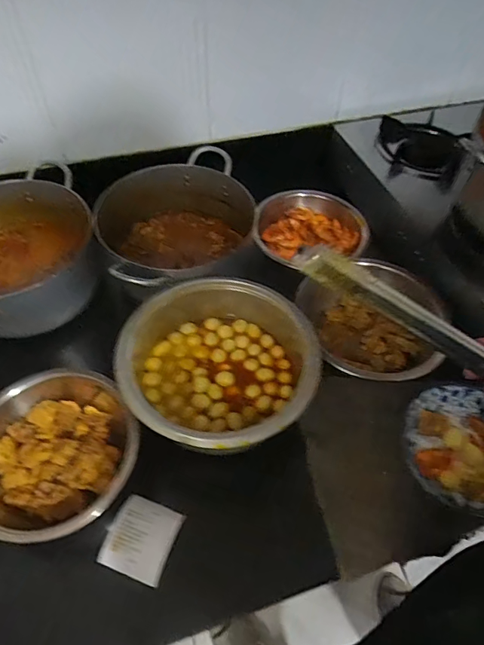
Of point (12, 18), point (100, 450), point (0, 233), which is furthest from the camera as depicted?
point (0, 233)

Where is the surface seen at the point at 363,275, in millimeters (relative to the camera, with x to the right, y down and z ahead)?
(103, -40, 362)

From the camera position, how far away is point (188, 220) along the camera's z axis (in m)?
0.855

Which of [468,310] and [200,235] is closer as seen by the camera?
[468,310]

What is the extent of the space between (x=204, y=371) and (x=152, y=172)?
425 millimetres

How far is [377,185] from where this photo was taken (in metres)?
0.865

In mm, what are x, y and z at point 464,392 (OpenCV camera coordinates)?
(321, 102, 619)

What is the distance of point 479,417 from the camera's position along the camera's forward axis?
2.026ft

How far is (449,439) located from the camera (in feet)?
1.943

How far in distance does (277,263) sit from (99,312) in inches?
14.44

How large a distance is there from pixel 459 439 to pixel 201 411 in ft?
1.188

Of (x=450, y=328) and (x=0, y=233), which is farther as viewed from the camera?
(x=0, y=233)

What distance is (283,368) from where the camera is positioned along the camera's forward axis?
0.667 metres

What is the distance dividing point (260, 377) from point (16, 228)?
55.3 cm

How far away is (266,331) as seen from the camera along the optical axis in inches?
27.51

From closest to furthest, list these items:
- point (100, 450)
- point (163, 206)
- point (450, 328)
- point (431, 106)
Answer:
point (450, 328), point (100, 450), point (163, 206), point (431, 106)

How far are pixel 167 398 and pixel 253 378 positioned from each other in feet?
0.433

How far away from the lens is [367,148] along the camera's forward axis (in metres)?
0.922

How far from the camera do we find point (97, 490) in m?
0.566

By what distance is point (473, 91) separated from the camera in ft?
3.299

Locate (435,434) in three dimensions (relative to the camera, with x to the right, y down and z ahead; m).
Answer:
(0.270, 0.156, 0.598)

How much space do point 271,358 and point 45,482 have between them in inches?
14.18

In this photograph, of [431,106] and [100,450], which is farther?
[431,106]
